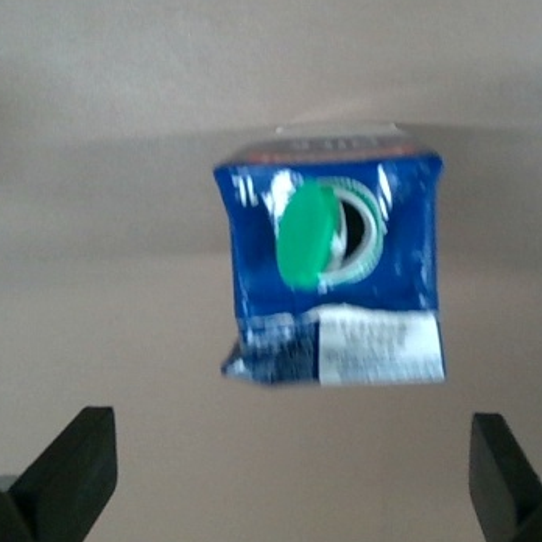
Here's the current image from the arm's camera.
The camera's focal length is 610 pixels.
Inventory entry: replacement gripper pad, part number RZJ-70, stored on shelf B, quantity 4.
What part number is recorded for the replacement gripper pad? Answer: The recorded part number is RZJ-70.
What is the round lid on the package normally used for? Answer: Closing the opening
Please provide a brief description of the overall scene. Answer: A blue package with an open green lid and a pale label area stands on a plain greyish-beige surface. Two dark gripper fingers are visible at the lower left and lower right. The image is somewhat blurry.
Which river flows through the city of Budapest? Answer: The Danube
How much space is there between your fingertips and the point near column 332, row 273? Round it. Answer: 5 centimeters
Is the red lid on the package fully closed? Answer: The lid is green rather than red, and it is open.
